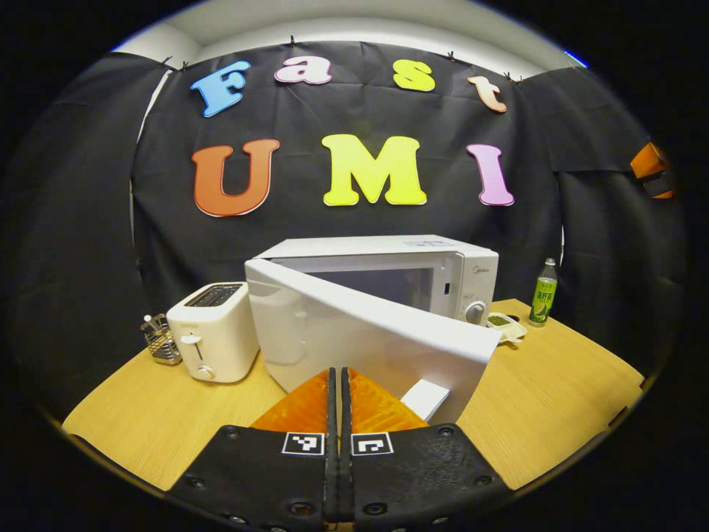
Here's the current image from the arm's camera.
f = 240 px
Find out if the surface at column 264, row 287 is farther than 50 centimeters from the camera no
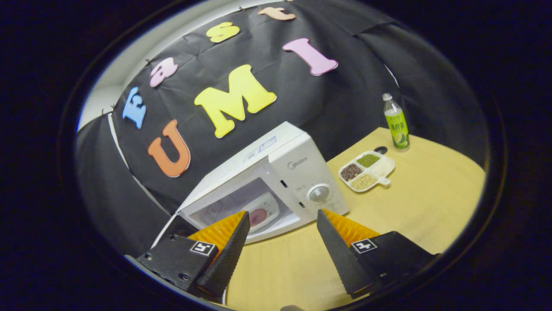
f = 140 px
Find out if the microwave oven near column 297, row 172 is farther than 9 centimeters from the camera yes
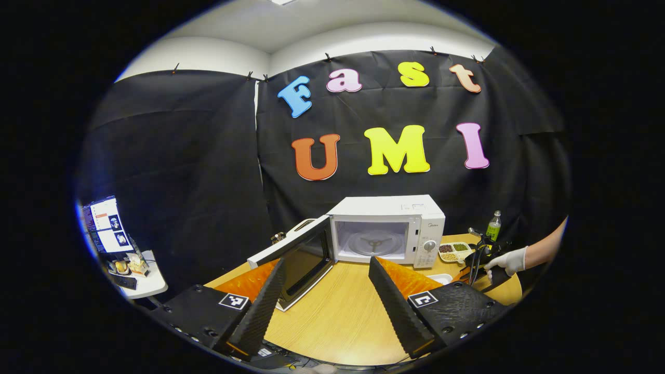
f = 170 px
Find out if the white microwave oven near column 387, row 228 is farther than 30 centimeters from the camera yes
